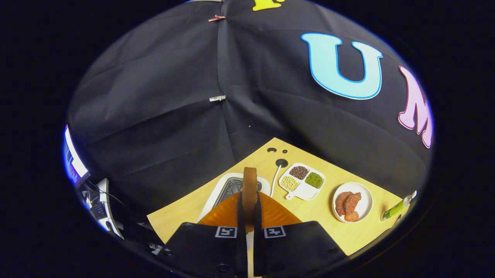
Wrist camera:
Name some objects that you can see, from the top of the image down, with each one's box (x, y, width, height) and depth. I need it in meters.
- white divided plate: [278, 163, 48, 37], 0.381 m
- brown cooked meat: [336, 192, 17, 24], 0.291 m

